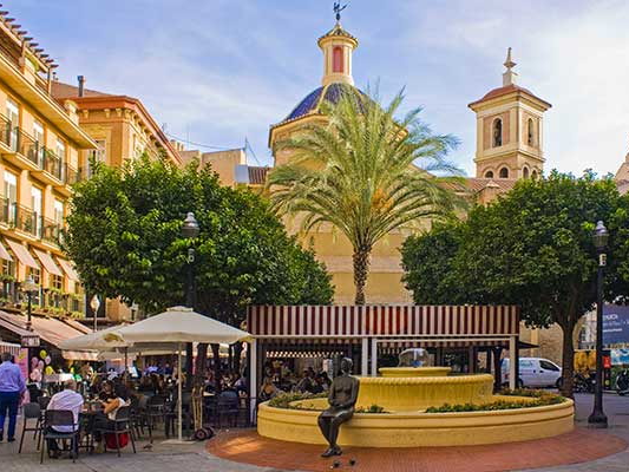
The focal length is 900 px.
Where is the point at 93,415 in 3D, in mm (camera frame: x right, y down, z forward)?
(-3787, 3089, 15450)

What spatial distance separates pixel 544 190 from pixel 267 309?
808 centimetres

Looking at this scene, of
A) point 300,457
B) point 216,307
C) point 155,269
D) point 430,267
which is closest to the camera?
point 300,457

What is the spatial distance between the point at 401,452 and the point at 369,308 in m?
10.1

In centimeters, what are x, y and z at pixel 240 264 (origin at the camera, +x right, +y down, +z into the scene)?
(-194, 75, 2339)

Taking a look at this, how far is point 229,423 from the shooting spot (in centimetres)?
2102

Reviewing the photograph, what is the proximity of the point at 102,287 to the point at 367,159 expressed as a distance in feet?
29.2

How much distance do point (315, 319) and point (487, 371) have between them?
55.2ft

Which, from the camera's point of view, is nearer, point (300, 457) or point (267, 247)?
point (300, 457)

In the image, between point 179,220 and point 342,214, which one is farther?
point 342,214

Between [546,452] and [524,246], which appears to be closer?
[546,452]

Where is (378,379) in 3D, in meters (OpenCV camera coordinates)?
(1.17, 2.62, 16.39)

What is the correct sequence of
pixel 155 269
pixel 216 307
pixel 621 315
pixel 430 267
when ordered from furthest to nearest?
1. pixel 621 315
2. pixel 430 267
3. pixel 216 307
4. pixel 155 269

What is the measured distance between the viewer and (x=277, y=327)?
930 inches

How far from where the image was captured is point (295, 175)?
93.4 feet

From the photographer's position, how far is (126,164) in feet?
82.7

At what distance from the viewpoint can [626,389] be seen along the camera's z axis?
34851mm

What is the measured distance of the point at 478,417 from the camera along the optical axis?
49.1 feet

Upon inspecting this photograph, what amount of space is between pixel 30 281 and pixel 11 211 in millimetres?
6441

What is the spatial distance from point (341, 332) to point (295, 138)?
7.18m

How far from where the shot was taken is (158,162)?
25.1 metres

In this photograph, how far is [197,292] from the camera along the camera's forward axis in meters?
24.6

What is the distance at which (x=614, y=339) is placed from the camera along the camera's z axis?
4307 cm
